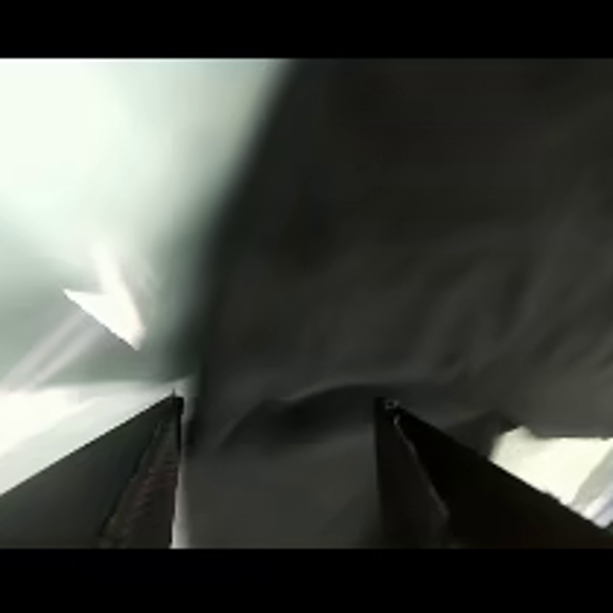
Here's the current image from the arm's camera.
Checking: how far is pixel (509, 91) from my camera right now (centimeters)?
18.6
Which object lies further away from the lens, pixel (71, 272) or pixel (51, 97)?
pixel (71, 272)
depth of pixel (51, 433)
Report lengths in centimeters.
16.9
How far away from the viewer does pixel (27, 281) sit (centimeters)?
13.8
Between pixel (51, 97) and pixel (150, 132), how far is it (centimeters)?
2.0
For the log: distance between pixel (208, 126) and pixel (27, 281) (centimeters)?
4.7
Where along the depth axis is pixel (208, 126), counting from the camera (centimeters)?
13.9
